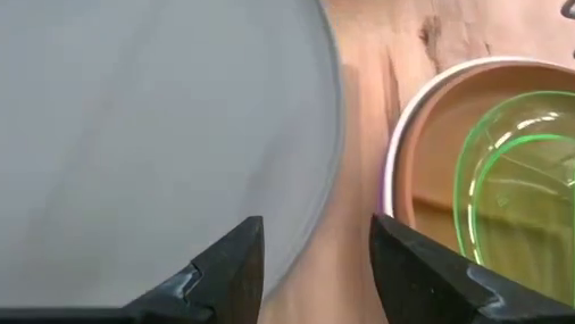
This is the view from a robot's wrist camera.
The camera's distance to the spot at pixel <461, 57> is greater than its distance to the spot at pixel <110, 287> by 99 mm.
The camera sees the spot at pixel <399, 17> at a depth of 256 mm.
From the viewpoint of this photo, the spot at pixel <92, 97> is 189 mm away.
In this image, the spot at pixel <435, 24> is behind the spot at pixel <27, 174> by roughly 94 mm.
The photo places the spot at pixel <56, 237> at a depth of 157 mm.
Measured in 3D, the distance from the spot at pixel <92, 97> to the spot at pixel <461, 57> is 229 mm.
